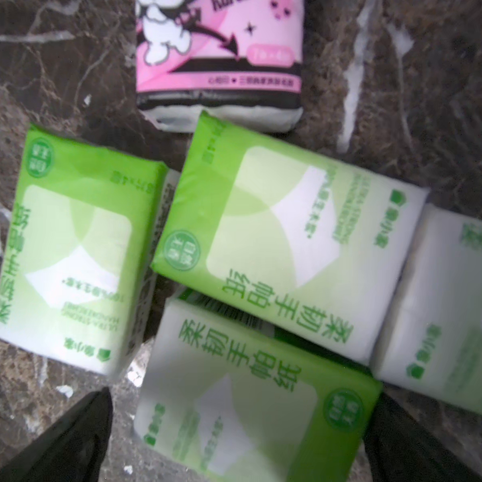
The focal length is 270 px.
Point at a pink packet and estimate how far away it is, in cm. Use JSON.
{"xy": [217, 62], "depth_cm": 8.1}
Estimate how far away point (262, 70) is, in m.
0.081
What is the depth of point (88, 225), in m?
0.089
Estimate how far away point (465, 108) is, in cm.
9.8
